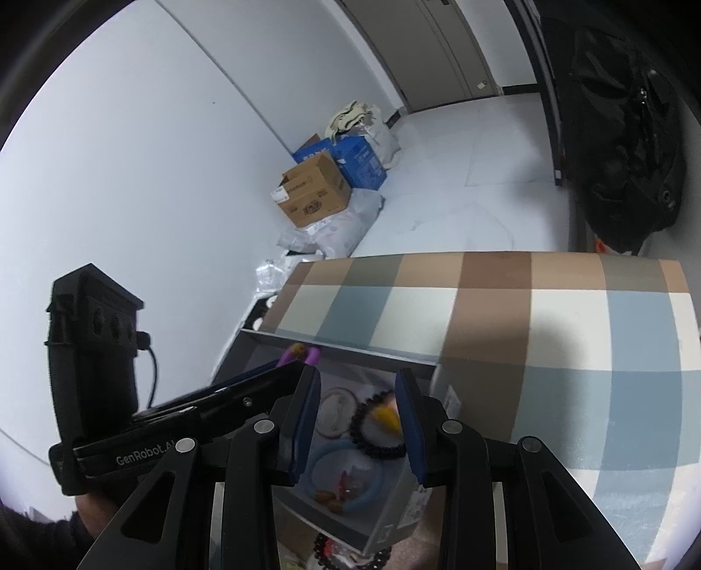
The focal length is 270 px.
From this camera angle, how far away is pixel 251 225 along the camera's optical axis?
3.410 feet

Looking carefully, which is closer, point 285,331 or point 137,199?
point 285,331

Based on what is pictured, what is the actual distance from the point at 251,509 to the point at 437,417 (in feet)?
0.209

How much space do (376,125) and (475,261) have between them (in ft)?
4.406

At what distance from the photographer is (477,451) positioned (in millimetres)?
61

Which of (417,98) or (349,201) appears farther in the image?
(417,98)

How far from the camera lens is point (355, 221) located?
1.031 m

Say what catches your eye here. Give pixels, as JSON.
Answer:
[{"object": "black bead bracelet", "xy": [370, 447]}, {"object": "purple bracelet", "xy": [310, 353]}]

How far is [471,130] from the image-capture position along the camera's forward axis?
1243 millimetres

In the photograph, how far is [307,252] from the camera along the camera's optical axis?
1.105 m

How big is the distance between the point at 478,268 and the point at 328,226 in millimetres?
887

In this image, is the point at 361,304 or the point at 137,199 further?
the point at 137,199

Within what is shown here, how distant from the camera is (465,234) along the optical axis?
824 mm

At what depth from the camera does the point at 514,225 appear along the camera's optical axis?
73.8 centimetres

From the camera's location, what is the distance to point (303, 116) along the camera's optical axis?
118.4 cm

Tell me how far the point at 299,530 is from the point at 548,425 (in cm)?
18.7

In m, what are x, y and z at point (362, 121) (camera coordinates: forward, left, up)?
(1.118, -0.026, 0.908)

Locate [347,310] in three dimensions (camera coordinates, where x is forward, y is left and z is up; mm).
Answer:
(263, 10, -5)
